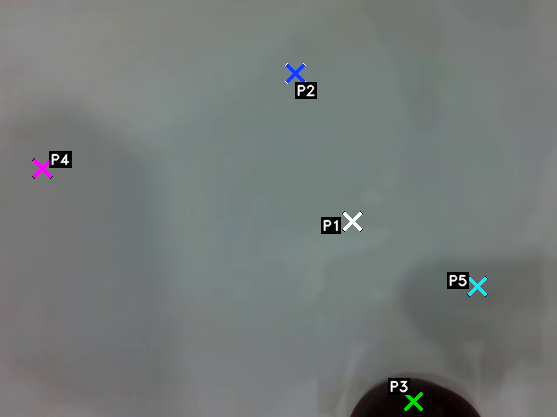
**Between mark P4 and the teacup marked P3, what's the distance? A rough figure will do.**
about 164 millimeters

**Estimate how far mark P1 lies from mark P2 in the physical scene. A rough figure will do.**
about 64 millimeters

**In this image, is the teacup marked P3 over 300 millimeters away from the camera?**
no

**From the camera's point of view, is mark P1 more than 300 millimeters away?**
no

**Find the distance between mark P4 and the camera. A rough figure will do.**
about 206 millimeters

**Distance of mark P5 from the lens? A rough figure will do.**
about 212 millimeters

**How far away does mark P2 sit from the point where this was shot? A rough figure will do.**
about 213 millimeters

